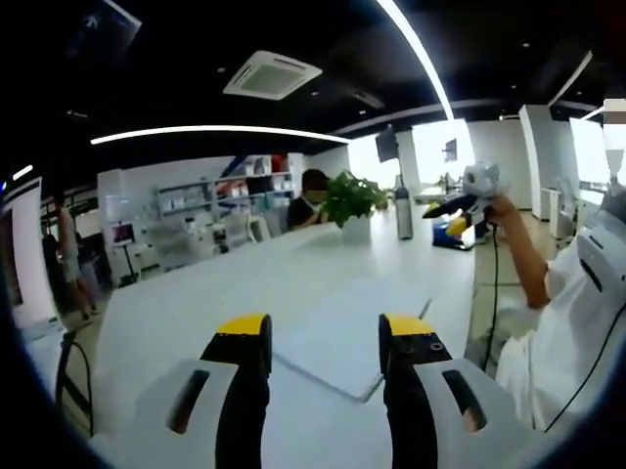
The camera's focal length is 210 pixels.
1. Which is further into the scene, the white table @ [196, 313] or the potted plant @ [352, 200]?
The potted plant.
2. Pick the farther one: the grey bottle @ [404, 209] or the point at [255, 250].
The point at [255, 250].
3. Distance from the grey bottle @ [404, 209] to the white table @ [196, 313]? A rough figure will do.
0.9 metres.
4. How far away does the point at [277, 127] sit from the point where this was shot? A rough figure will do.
4.6 metres.
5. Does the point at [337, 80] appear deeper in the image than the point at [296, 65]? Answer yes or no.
Yes.
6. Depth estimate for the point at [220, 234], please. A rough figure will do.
2.9 metres.
